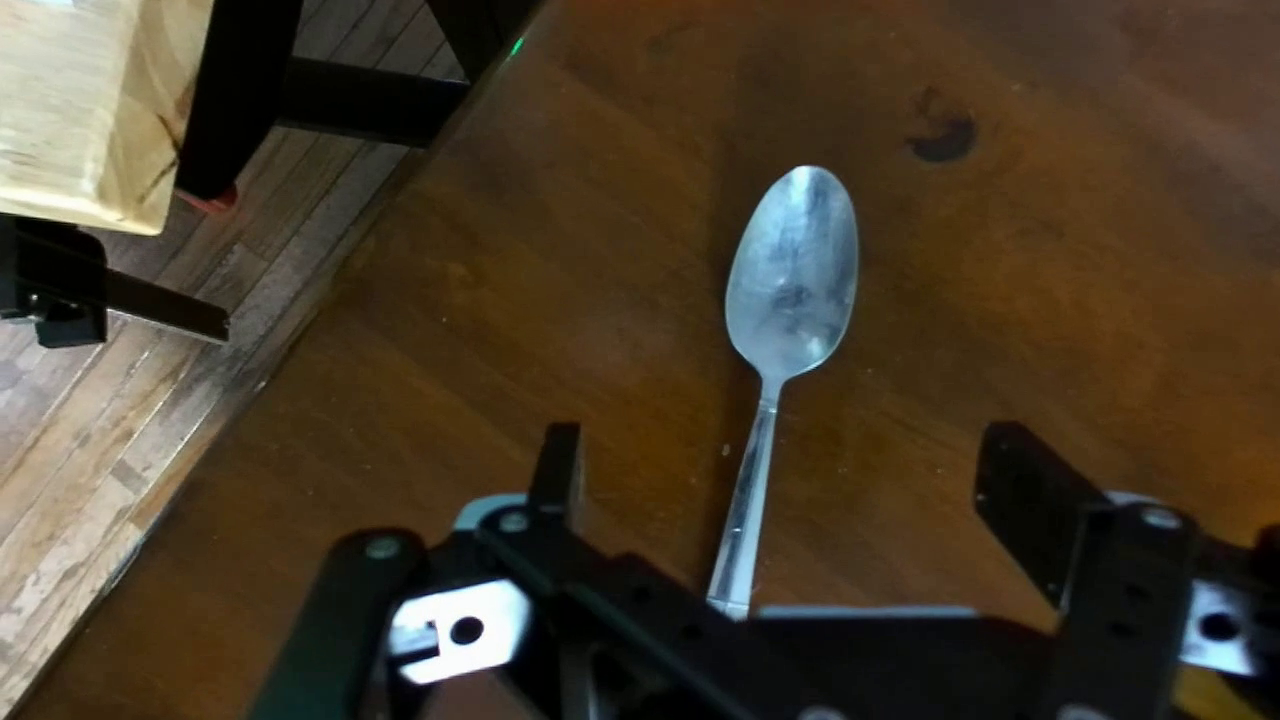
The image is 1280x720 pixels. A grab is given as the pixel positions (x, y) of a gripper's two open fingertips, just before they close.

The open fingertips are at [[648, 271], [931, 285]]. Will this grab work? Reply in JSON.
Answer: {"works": true}

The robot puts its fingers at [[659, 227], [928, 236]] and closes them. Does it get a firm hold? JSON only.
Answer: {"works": true}

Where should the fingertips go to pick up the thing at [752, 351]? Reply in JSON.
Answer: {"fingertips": [[686, 286], [891, 292]]}

